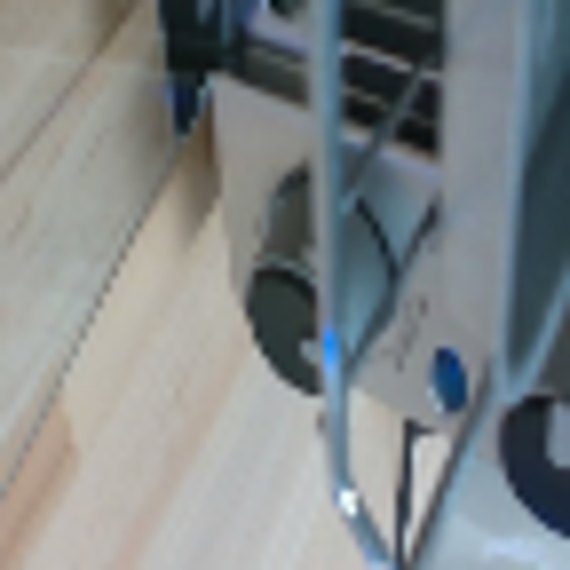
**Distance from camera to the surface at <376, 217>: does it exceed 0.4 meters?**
Nope.

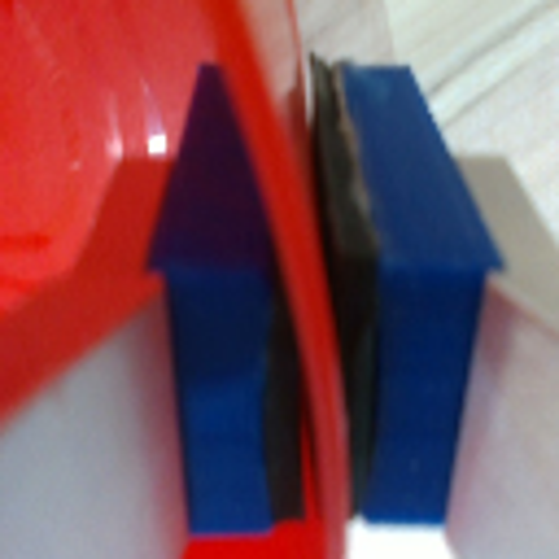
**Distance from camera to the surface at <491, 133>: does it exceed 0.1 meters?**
Yep.

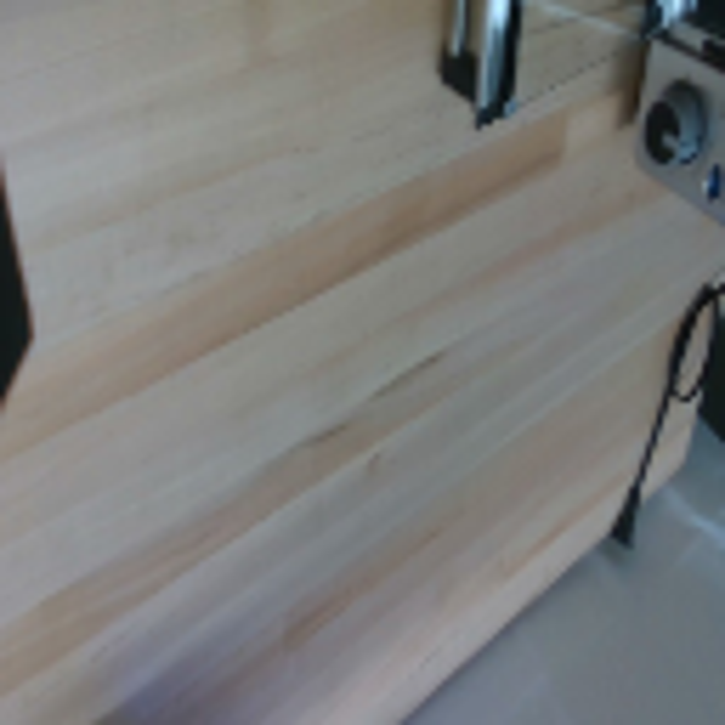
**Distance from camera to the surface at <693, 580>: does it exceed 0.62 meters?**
Yep.

